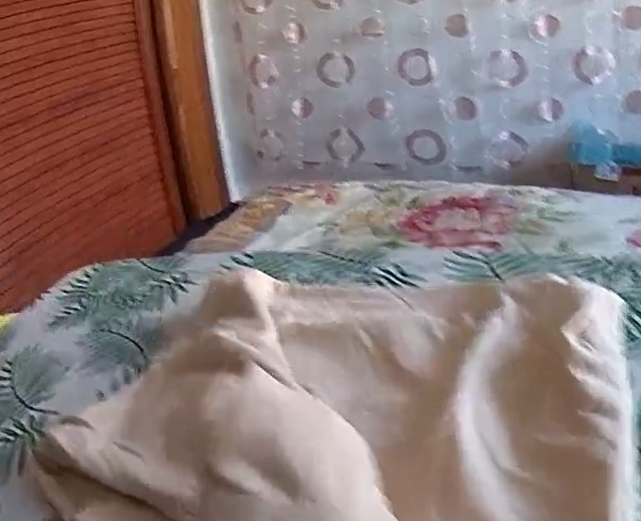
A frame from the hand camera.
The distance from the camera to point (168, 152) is 4.8 feet.
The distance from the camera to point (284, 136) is 7.9 feet.
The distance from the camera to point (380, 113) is 7.2 feet.
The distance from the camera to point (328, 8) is 6.9 feet.
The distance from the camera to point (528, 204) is 4.5 feet.
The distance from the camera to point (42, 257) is 3.7 feet.
